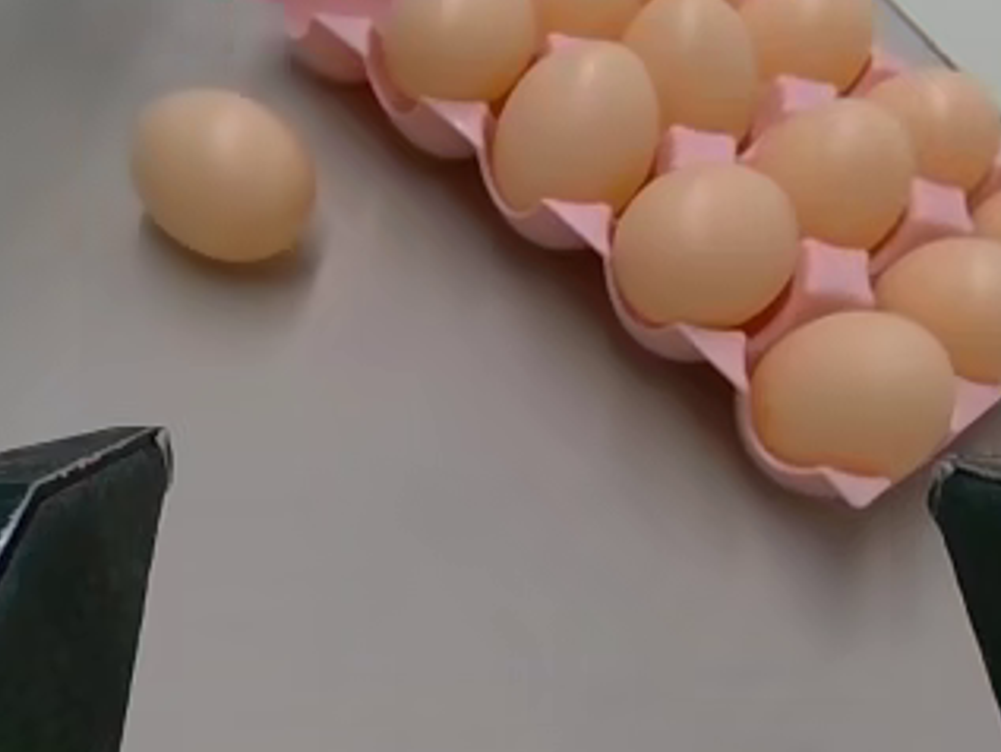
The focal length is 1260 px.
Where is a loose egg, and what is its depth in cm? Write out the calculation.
Position in the image: (225, 172)
Endpoints: (134, 178), (314, 178)
Apparent size = 314 - 134 = 180 px
True size ≈ 4.2 cm
Depth = focal length * true size / apparent size = 1260 * 4.2 / 180 = 29.4 cm
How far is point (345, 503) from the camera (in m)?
0.270
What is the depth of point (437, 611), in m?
0.256
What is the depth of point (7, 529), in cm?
7.2
